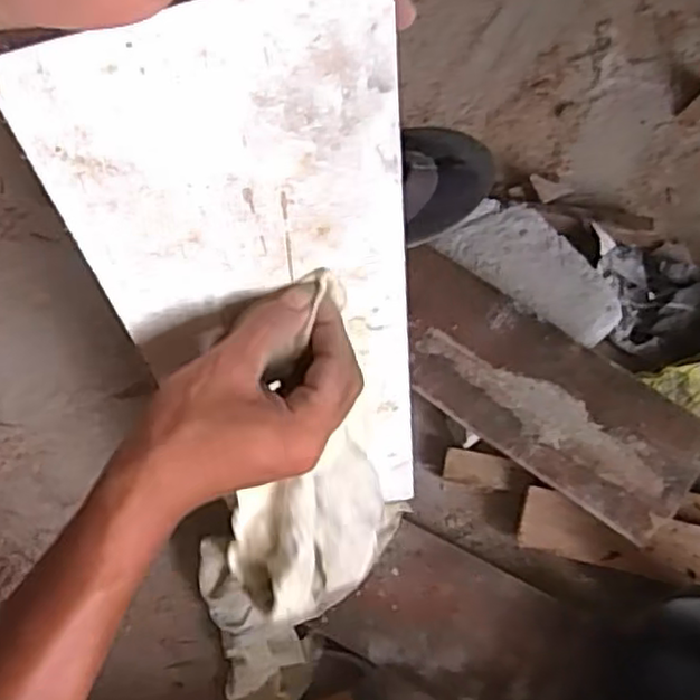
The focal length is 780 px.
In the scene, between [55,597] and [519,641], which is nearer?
[55,597]

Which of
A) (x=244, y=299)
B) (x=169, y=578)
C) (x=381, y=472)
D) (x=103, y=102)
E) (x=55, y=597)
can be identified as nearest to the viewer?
(x=103, y=102)

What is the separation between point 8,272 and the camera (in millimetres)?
799

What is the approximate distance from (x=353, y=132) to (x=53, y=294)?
1.788ft

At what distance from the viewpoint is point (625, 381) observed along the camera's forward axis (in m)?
0.663

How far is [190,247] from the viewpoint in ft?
1.197

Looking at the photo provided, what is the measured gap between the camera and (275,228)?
370 mm

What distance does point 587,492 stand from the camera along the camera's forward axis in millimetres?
626

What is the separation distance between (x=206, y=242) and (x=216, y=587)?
0.376m

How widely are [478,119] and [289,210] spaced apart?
547 mm

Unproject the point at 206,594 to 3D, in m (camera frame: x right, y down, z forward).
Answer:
(-0.122, 0.207, 0.646)

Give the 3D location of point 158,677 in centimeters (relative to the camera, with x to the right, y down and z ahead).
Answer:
(-16.6, 28.3, 65.6)

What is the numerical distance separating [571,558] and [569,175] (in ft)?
1.308

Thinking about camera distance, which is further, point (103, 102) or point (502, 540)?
point (502, 540)

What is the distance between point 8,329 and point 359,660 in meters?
0.466

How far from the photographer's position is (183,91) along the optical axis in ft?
0.981

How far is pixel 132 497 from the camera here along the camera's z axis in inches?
13.69

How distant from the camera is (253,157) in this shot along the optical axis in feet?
1.093

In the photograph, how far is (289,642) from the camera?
0.655m

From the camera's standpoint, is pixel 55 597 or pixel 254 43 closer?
pixel 254 43

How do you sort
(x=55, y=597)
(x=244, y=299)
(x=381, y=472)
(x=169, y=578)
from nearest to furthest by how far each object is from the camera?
(x=55, y=597) < (x=244, y=299) < (x=381, y=472) < (x=169, y=578)

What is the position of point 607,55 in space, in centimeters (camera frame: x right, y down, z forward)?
(28.3, -32.3, 88.6)
